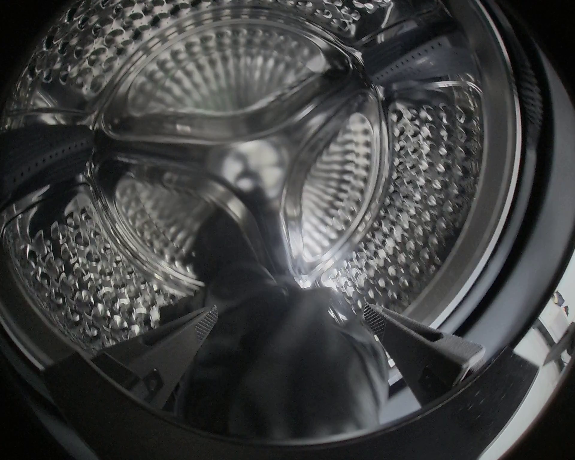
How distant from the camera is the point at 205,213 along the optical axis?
21.0 cm

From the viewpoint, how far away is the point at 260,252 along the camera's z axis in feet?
0.809

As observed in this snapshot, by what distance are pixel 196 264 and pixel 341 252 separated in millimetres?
290

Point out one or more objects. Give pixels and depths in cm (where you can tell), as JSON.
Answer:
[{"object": "drum", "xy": [239, 119], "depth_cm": 15.8}, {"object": "dark garment", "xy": [287, 371]}]

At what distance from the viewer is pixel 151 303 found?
0.163m

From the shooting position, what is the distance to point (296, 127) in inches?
7.04

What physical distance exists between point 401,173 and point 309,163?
0.173 metres

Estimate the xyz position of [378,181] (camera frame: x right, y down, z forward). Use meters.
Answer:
(0.176, -0.093, 0.267)

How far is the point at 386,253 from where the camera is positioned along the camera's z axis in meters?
0.247

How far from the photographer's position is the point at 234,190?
19.5 cm

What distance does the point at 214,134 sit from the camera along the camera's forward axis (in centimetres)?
16.0

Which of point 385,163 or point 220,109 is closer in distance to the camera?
point 220,109

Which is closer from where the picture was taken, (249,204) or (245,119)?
(245,119)

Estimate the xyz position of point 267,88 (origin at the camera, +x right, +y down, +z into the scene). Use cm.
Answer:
(-2.5, -17.7, 15.3)

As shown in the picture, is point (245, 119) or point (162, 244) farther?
point (162, 244)

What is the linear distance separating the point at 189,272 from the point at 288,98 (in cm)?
32.2

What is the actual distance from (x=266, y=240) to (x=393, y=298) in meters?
0.222

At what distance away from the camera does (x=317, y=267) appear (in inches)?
12.63
